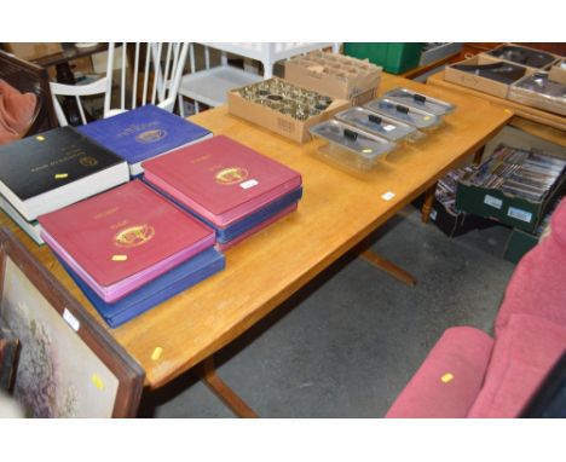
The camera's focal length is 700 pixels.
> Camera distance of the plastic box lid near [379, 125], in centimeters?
224 centimeters
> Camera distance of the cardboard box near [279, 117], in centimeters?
224 centimeters
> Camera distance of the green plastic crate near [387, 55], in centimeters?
323 centimeters
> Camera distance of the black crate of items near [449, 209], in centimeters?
306 centimeters
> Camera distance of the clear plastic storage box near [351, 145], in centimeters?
212 centimeters
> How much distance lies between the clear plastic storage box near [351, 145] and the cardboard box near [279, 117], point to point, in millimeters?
271 millimeters
